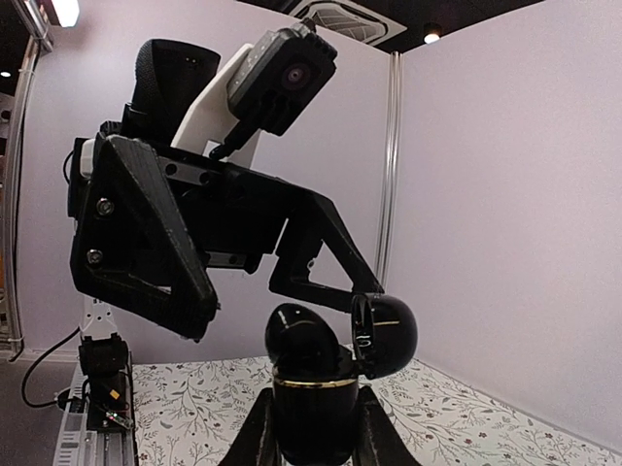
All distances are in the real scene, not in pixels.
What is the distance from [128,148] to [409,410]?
673mm

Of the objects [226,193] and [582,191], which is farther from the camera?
[582,191]

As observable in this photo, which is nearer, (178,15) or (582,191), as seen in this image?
(582,191)

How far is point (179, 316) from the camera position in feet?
0.288

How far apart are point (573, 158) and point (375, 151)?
0.585 meters

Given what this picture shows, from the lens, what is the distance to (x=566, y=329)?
0.510 metres

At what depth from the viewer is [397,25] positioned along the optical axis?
251.7 centimetres

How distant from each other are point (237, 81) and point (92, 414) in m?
0.579

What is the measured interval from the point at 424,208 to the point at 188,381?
74.3 centimetres

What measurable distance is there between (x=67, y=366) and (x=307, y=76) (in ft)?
2.541

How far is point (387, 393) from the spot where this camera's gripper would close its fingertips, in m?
0.656

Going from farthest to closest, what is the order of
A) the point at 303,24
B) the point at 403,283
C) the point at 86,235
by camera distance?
the point at 403,283
the point at 303,24
the point at 86,235

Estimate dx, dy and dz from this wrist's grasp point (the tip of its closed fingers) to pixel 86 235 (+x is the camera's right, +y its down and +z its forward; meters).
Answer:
(-0.088, -0.051, 0.013)

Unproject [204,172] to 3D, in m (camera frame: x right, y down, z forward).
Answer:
(-0.055, -0.030, 0.160)

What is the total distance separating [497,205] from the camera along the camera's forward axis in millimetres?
685

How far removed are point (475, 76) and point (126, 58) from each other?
863 millimetres

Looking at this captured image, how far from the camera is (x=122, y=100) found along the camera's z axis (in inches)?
24.72

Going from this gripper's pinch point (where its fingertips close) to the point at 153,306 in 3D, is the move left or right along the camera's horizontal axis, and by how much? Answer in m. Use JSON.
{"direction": "left", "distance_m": 0.051}

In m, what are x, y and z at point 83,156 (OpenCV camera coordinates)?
(-0.328, -0.107, 0.389)

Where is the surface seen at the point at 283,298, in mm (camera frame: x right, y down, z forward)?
(-78, 180, 880)

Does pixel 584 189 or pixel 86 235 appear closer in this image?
pixel 86 235

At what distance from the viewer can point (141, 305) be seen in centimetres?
9.6

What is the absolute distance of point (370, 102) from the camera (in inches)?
37.66

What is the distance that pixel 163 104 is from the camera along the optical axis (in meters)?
0.190

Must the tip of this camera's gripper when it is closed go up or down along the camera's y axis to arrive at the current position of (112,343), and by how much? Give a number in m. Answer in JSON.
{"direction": "down", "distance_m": 0.133}

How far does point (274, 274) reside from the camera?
202 millimetres

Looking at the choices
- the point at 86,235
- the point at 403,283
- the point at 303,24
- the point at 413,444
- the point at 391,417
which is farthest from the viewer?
the point at 403,283
